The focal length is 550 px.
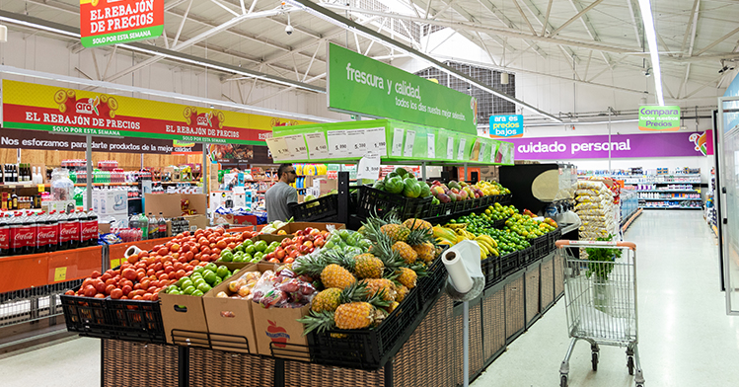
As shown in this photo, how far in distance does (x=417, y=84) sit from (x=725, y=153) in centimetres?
293

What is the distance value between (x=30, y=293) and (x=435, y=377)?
377cm

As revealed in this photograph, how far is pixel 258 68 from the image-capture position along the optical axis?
775 inches

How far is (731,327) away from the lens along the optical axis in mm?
5113

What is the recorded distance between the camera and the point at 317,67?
2194cm

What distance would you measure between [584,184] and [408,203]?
6.11m

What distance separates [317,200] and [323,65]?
60.5ft

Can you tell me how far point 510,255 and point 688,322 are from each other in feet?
7.46

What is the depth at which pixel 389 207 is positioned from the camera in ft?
13.2

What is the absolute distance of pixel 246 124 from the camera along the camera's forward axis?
41.9 feet

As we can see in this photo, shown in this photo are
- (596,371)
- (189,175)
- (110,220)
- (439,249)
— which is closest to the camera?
(439,249)

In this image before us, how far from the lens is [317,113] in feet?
85.1

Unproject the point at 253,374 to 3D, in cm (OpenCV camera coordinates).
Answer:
(-63, 98, 300)

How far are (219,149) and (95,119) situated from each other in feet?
15.2

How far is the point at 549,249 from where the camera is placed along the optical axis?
592 centimetres

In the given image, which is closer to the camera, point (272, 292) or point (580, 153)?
point (272, 292)

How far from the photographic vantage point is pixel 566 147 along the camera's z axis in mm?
24970

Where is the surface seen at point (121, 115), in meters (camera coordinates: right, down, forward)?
(-4.36, -1.39, 9.78)

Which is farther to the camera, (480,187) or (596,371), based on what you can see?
(480,187)

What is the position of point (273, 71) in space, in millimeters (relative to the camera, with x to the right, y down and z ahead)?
(-3562, -4559, 20468)

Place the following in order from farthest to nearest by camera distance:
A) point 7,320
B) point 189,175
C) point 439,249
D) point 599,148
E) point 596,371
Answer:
point 599,148 → point 189,175 → point 7,320 → point 596,371 → point 439,249

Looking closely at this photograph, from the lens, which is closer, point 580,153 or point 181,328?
point 181,328

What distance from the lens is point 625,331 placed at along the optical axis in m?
3.70
